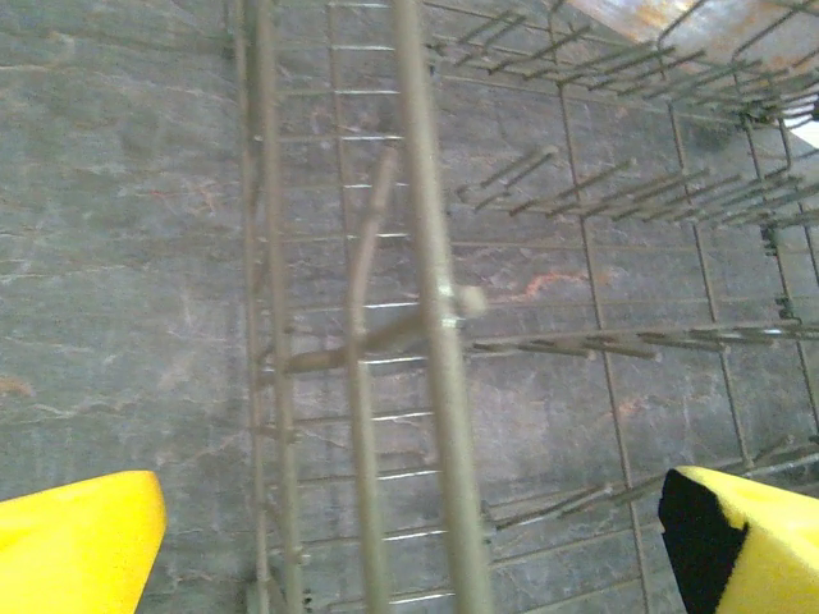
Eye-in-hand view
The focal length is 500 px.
So if I just push forward from here, do I pass within 0.05 meters of the dish rack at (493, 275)?
A: No B: Yes
Answer: A
how far is the dish rack in front of gripper along the direction its pointing
A: 0.462 meters B: 0.821 meters C: 0.261 meters
Answer: C
